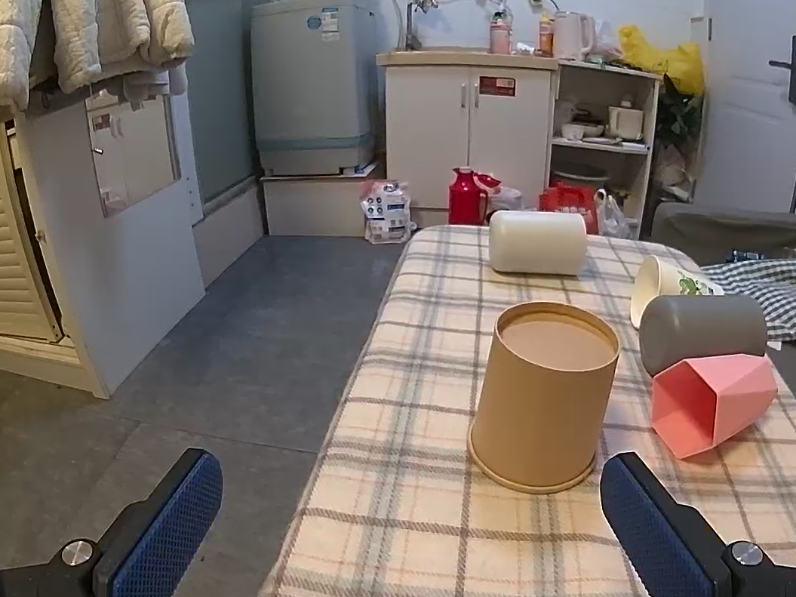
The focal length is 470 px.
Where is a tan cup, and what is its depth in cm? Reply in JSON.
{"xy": [541, 399], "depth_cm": 23.0}
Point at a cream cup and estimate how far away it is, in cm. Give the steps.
Pixel: (537, 252)
Endpoints: (536, 274), (538, 211)
Size in the image = √((538 - 536)² + (274 - 211)²) = 63 px
Real size ≈ 6.9 cm
Depth = focal length · real size / size in the image = 470 · 6.9 / 63 = 51.5 cm
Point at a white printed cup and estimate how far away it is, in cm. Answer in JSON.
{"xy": [665, 286], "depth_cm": 36.6}
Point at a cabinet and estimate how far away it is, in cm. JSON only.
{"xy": [473, 131], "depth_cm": 180.9}
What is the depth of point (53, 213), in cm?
81.6
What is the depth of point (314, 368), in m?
1.205
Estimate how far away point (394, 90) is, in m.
1.766
